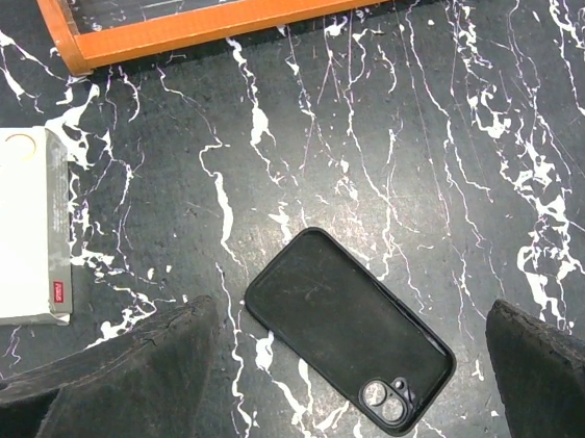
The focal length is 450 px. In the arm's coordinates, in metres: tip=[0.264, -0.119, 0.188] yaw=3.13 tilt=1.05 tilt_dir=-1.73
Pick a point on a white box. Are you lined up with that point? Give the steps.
White box: pixel (0, 165)
Where the gripper would land, going straight down: (295, 315)
Offset right in the image ≈ -0.172 m
Offset up in the image ≈ 0.083 m
Image right, in the arm's axes = (cos(yaw), sin(yaw)) = (cos(3.13), sin(3.13)) = (-1.000, 0.012)
Image up, in the arm's axes = (-sin(yaw), cos(yaw)) = (-0.012, -1.000)
Move = offset right · image right + offset up · image up = -0.172 · (-1.000, 0.012) + 0.083 · (-0.012, -1.000) = (0.171, -0.085) m
Goal = tip + move = (0.264, -0.119) + (0.171, -0.085) = (0.435, -0.204) m
Distance to move = √(0.171² + (-0.085)²) = 0.191 m
Lined up (within 0.02 m)? 0.191 ≥ 0.02, so no
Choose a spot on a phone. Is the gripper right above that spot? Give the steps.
Phone: pixel (315, 297)
Where the gripper would land, going straight down: (295, 315)
Offset right in the image ≈ 0.014 m
Offset up in the image ≈ 0.013 m
Image right, in the arm's axes = (cos(yaw), sin(yaw)) = (cos(3.13), sin(3.13)) = (-1.000, 0.012)
Image up, in the arm's axes = (-sin(yaw), cos(yaw)) = (-0.012, -1.000)
Move = offset right · image right + offset up · image up = 0.014 · (-1.000, 0.012) + 0.013 · (-0.012, -1.000) = (-0.014, -0.013) m
Goal = tip + move = (0.264, -0.119) + (-0.014, -0.013) = (0.250, -0.132) m
Distance to move = √((-0.014)² + (-0.013)²) = 0.019 m
Lined up (within 0.02 m)? 0.019 < 0.02, so yes
